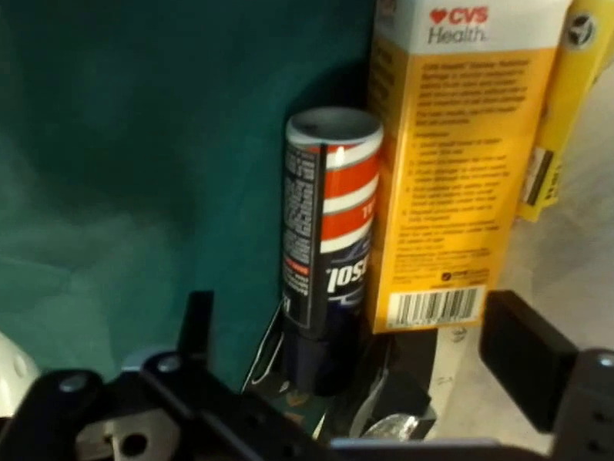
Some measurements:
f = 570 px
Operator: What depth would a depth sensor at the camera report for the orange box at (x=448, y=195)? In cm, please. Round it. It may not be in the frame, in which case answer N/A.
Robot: 22
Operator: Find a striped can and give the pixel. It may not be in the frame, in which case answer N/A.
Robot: (x=332, y=217)
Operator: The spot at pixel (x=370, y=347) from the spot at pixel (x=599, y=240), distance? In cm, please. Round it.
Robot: 10
